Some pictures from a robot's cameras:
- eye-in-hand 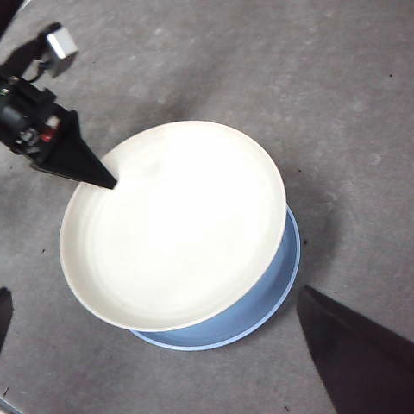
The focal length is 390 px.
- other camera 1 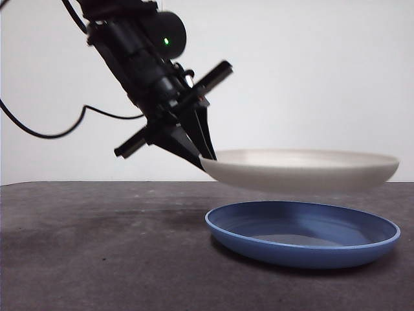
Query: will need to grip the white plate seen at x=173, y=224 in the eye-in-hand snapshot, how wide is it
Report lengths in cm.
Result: 19.7
